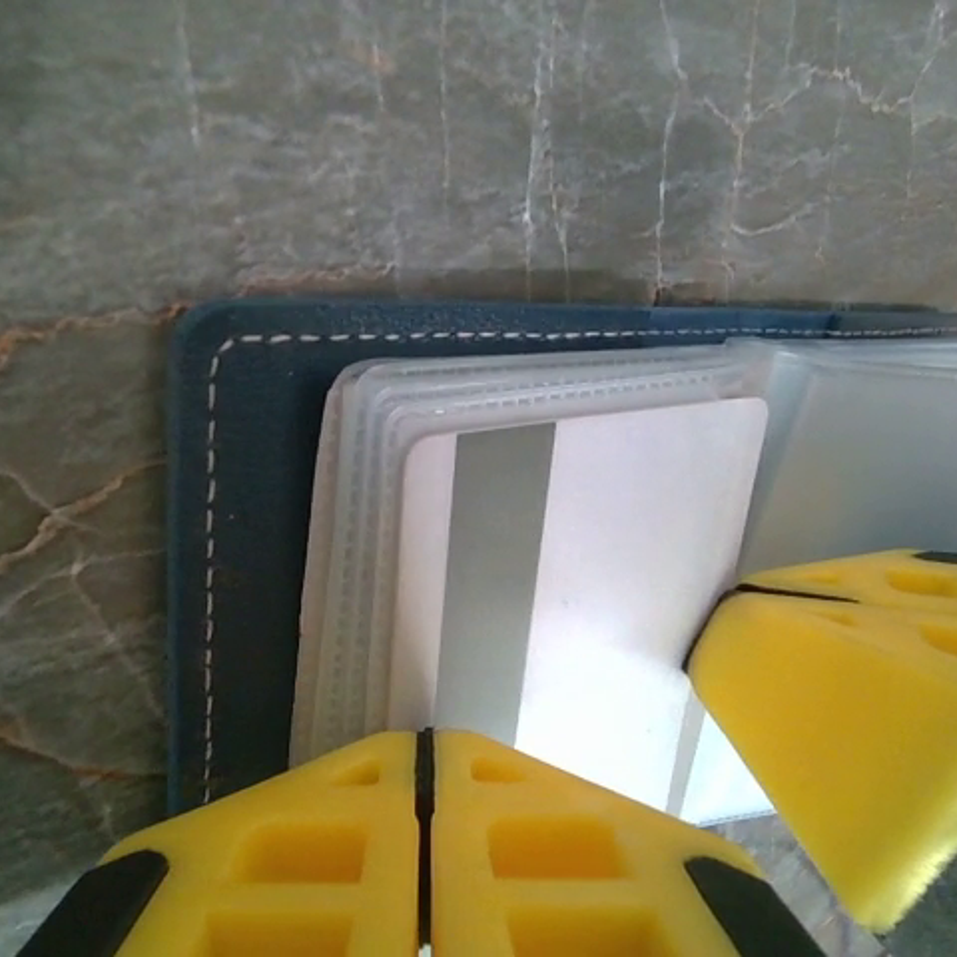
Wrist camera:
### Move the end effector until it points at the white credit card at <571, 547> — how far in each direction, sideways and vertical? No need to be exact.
Right: 2 cm / up: 2 cm

